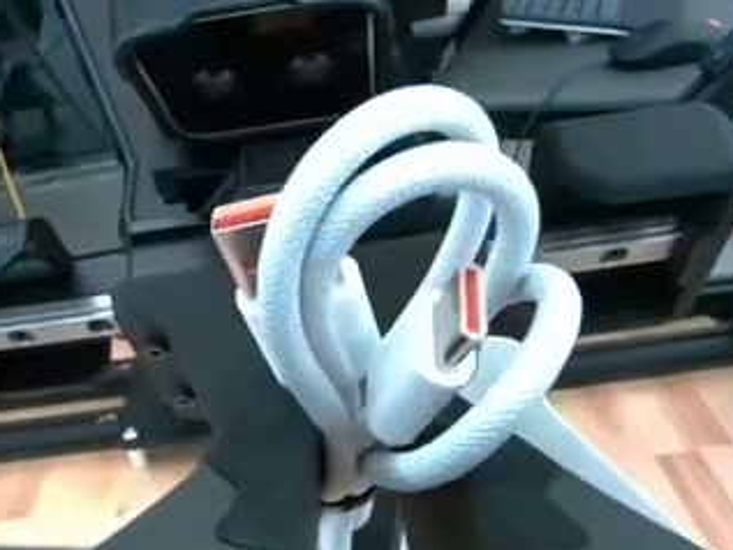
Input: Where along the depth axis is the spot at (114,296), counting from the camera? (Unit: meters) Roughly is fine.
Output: 0.15 m
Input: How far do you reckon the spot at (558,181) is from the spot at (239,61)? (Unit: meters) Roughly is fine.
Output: 0.07 m
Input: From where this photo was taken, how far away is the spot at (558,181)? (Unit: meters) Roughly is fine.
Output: 0.16 m
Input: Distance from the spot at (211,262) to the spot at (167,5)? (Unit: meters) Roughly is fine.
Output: 0.05 m
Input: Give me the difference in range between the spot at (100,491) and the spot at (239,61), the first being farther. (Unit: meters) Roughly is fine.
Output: 0.32 m
